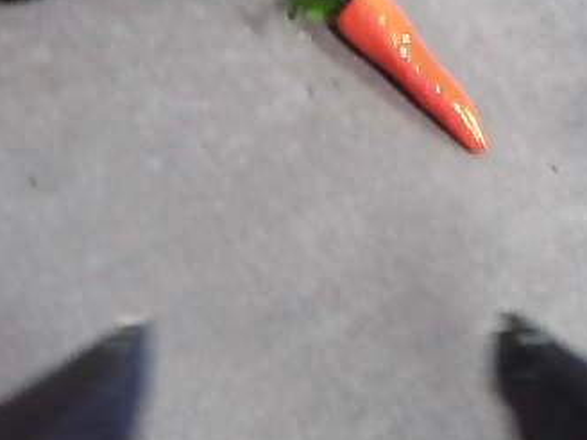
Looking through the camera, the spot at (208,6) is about 54 cm away.
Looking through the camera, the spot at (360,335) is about 42 cm away.
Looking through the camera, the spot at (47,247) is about 40 cm away.
